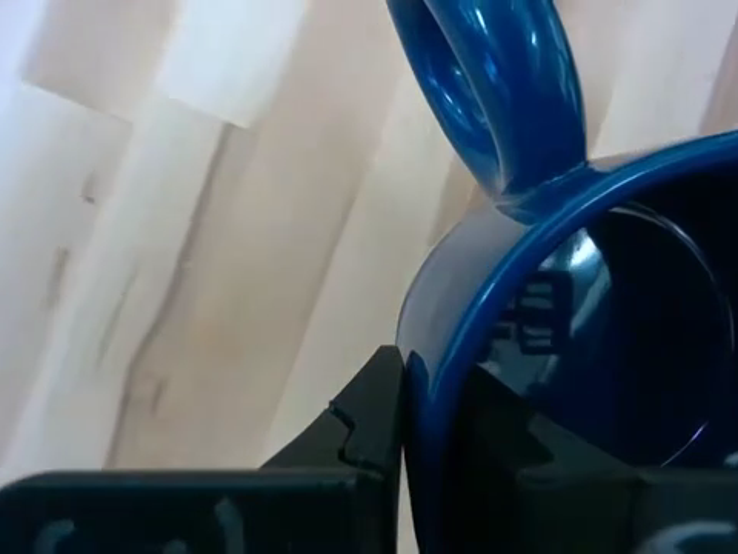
Say the depth of point column 45, row 353. Answer in cm. Just the number. 18.5
what is distance of point column 632, row 122 to the camera
Answer in cm. Just the number. 21.8
Compare the depth of point column 263, row 243 and point column 472, row 133; which is closer to the camera? point column 472, row 133
Is it point column 463, row 388 or point column 197, row 166 that's closer to the camera? point column 463, row 388
Checking: how far is point column 93, row 273 from my camera right now (cm)? Just the number. 18.7
Tell me the distance between point column 45, row 353 and point column 93, row 273. Answer in cm. Just the number. 3.4
